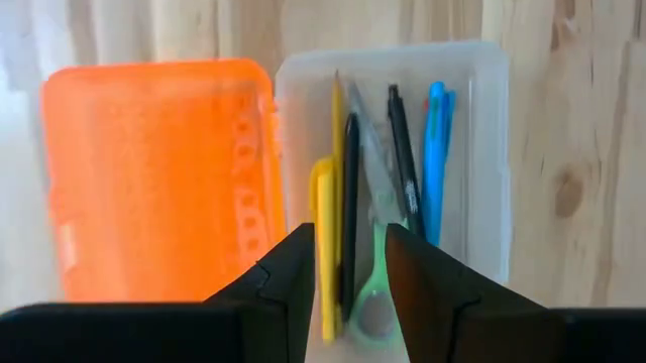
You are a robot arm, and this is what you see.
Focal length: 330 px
Q: Turn the picture a full 360 degrees. Is the lid at [167, 195] now to the right or left of the black pen at [396, 104]?
A: right
B: left
A: B
Q: Measuring in pixels up from the bottom edge of the photo, is the lid at [167, 195] at a greater height than the black pen at [396, 104]?
A: yes
B: no
A: B
Q: If this photo were flipped vertically, which side of the lid at [167, 195] would the black pen at [396, 104] appear on, right or left?
A: left
B: right
A: B
Q: Suppose the image is rotated 180 degrees. Which of the lid at [167, 195] or the black pen at [396, 104] would end up nearer the top edge?
A: the lid
B: the black pen
A: A
